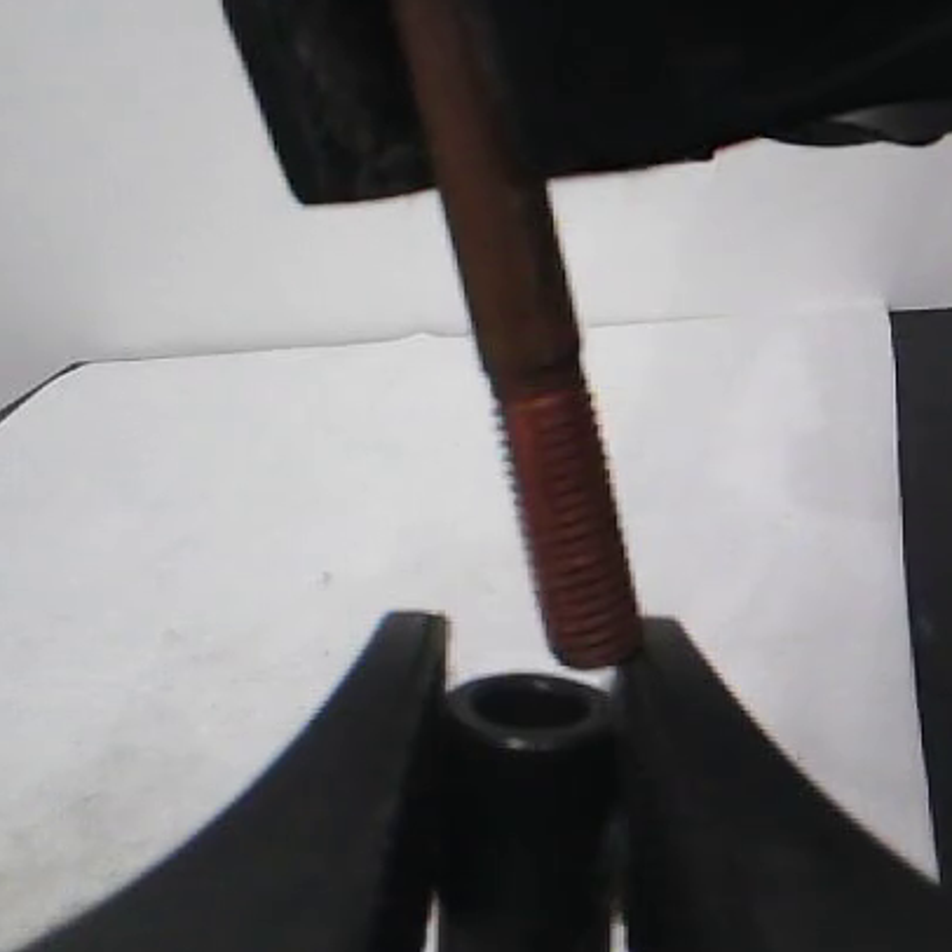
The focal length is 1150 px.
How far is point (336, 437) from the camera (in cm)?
69.2
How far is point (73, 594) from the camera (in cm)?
56.9
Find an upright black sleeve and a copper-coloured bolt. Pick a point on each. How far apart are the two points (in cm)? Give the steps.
Upright black sleeve: pixel (528, 805), depth ~ 10.1 cm
Copper-coloured bolt: pixel (505, 277), depth ~ 10.1 cm
Offset across the image ~ 4.6 cm
Depth offset = 10.1 - 10.1 = 0.0 cm
Straight-line distance = sqrt(offset across the image**2 + depth offset**2) = sqrt(4.6**2 + 0.0**2) = 4.6 cm
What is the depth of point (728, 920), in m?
0.07
